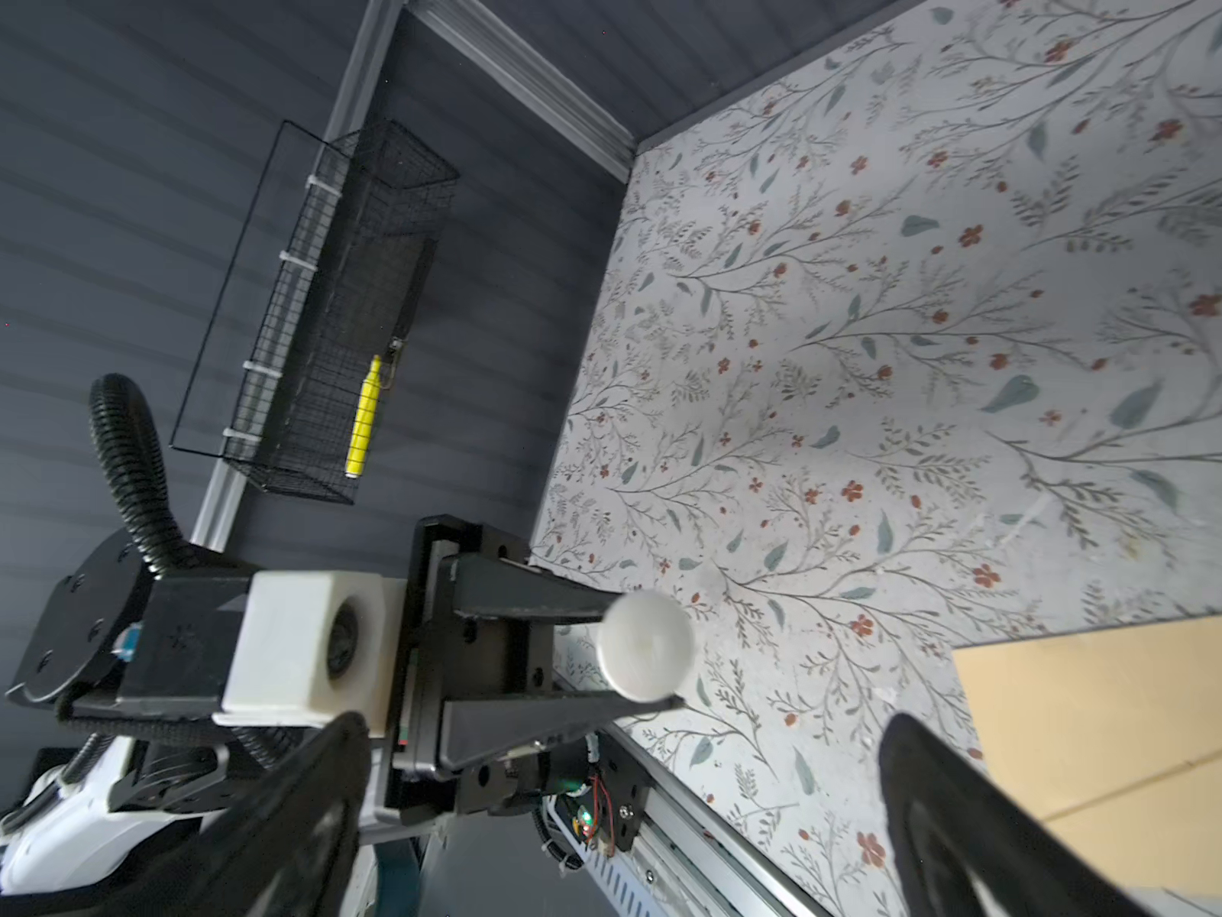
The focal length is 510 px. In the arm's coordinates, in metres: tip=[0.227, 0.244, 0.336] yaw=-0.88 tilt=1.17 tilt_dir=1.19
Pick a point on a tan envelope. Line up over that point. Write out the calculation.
Tan envelope: at (1184, 740)
Going straight down, the gripper lands at: (1056, 727)
Gap right in the picture ~ 0.049 m
Gap up in the picture ~ -0.005 m
Picture right, in the arm's axes = (cos(yaw), sin(yaw)) = (cos(-0.88), sin(-0.88)) = (0.637, -0.771)
Picture up, in the arm's axes = (-sin(yaw), cos(yaw)) = (0.771, 0.637)
Move = gap right * picture right + gap up * picture up = 0.049 * (0.637, -0.771) + (-0.005) * (0.771, 0.637) = (0.027, -0.041) m
Goal = tip + move = (0.227, 0.244) + (0.027, -0.041) = (0.254, 0.203) m
Length of the move = sqrt(0.027**2 + (-0.041)**2) = 0.049 m
Already lined up (within 0.02 m)? 0.049 >= 0.02, so no
